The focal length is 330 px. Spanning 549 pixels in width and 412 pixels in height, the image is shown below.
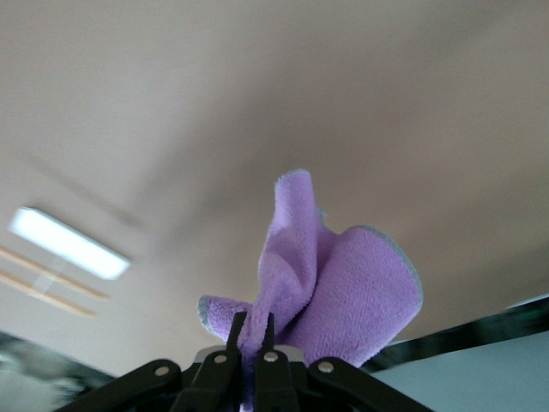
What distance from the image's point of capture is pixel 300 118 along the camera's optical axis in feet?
1.66

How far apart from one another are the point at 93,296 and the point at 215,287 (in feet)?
1.05

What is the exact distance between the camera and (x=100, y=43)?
1.458ft

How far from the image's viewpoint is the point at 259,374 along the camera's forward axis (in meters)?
0.11

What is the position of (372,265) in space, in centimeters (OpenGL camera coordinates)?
(5.6, -3.4, -19.2)

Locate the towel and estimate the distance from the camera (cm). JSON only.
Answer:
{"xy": [334, 275], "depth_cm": 19.0}

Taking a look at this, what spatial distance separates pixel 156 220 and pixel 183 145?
0.17m

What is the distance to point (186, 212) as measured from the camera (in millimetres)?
598

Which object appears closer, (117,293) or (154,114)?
(154,114)

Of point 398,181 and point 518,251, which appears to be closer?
point 398,181

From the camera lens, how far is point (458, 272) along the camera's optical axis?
2.227 ft

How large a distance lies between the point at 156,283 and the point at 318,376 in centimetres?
69.8

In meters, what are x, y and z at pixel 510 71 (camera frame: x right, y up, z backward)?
(0.300, 0.174, -0.422)

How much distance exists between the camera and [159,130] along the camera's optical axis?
51.1cm

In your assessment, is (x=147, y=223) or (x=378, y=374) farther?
(x=378, y=374)

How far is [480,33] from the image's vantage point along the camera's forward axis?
40.0 centimetres

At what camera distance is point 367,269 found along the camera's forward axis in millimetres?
191
